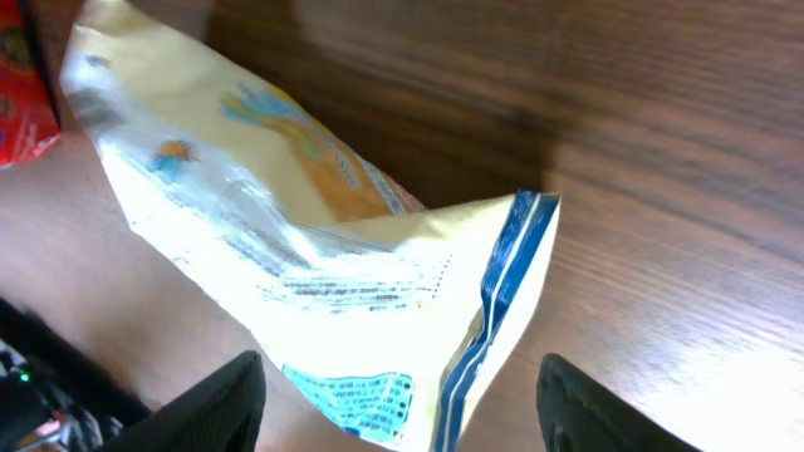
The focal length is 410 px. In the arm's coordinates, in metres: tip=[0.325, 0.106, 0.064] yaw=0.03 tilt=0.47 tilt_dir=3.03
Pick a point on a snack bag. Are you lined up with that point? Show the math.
Snack bag: pixel (369, 265)
Going straight down, the gripper lands at: (487, 253)
Gap right in the picture ≈ -0.022 m
Gap up in the picture ≈ 0.012 m (measured in the arm's xy plane; from this camera angle, the point appears below the landing spot)
Picture right, in the arm's axes = (cos(yaw), sin(yaw)) = (cos(0.03), sin(0.03)) = (1.000, 0.030)
Picture up, in the arm's axes = (-sin(yaw), cos(yaw)) = (-0.030, 1.000)
Move = gap right × picture right + gap up × picture up = -0.022 × (1.000, 0.030) + 0.012 × (-0.030, 1.000) = (-0.022, 0.011) m
Goal = tip + move = (0.325, 0.106) + (-0.022, 0.011) = (0.303, 0.117) m
Distance to move = √((-0.022)² + 0.011²) = 0.025 m
Lined up (within 0.02 m)? 0.025 ≥ 0.02, so no
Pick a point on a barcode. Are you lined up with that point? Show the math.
Barcode: pixel (104, 118)
Going straight down, the gripper lands at: (487, 253)
Gap right in the picture ≈ -0.124 m
Gap up in the picture ≈ 0.050 m
Picture right, in the arm's axes = (cos(yaw), sin(yaw)) = (cos(0.03), sin(0.03)) = (1.000, 0.030)
Picture up, in the arm's axes = (-sin(yaw), cos(yaw)) = (-0.030, 1.000)
Move = gap right × picture right + gap up × picture up = -0.124 × (1.000, 0.030) + 0.050 × (-0.030, 1.000) = (-0.126, 0.046) m
Goal = tip + move = (0.325, 0.106) + (-0.126, 0.046) = (0.199, 0.152) m
Distance to move = √((-0.126)² + 0.046²) = 0.134 m
Lined up (within 0.02 m)? 0.134 ≥ 0.02, so no
